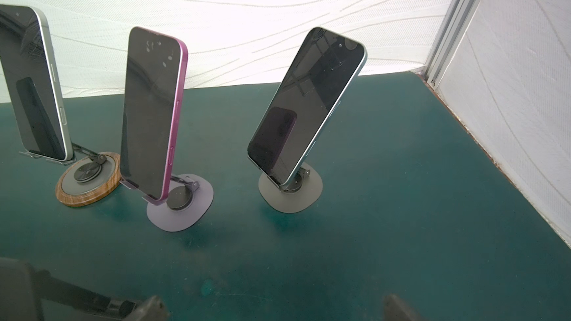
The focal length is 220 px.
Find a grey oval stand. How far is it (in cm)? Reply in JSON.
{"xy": [287, 201], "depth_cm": 28.7}
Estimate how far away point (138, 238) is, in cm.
26.8
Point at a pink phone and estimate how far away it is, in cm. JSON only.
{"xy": [158, 53], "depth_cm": 19.4}
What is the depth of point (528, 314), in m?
0.199
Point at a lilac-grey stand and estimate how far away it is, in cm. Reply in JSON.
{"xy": [191, 193], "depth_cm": 30.0}
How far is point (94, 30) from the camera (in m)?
0.425
